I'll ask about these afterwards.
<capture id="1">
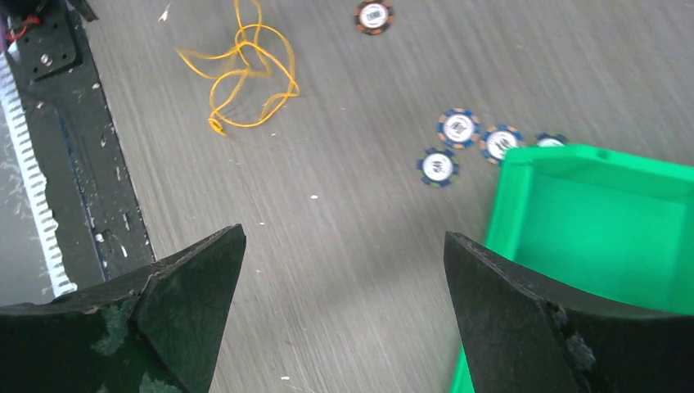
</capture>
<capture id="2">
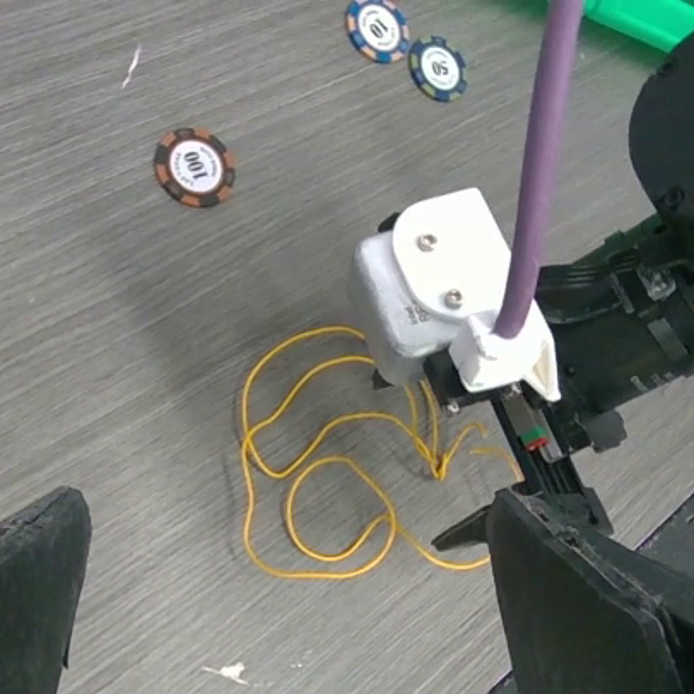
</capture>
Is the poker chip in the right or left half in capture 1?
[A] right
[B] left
A
